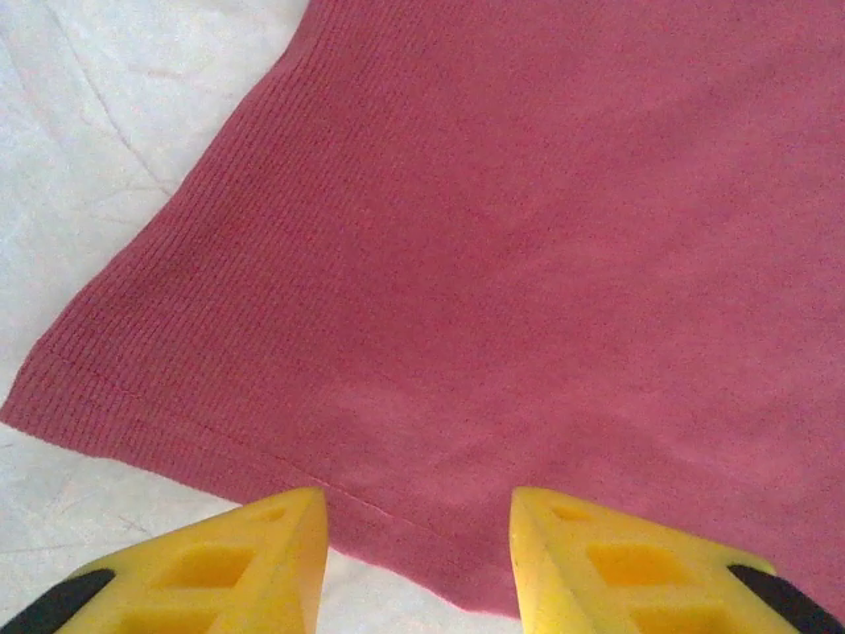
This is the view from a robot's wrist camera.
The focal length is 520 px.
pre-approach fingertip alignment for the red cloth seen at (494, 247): right 0.8 inches, up 1.1 inches
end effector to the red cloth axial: 2.5 inches
